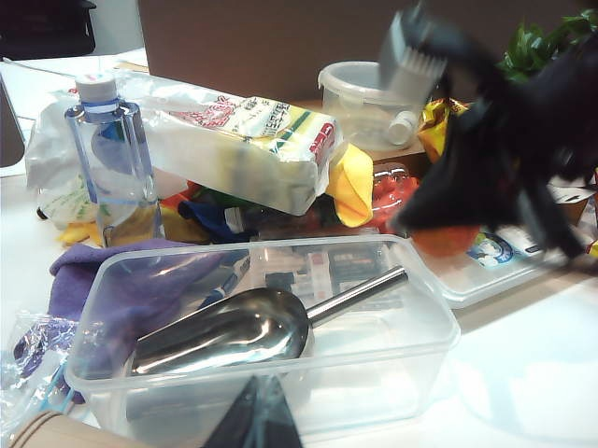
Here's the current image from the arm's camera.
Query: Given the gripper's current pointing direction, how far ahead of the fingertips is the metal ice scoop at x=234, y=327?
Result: Roughly 235 millimetres.
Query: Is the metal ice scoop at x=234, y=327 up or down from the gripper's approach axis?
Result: Move the gripper down.
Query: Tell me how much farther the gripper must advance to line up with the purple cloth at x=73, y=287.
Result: Something like 260 millimetres.
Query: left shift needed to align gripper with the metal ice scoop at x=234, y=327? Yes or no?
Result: yes
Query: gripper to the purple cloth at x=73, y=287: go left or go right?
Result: The purple cloth at x=73, y=287? left.
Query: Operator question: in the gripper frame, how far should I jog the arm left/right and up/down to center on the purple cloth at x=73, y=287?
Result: You'd move 216 millimetres to the left and 171 millimetres down.
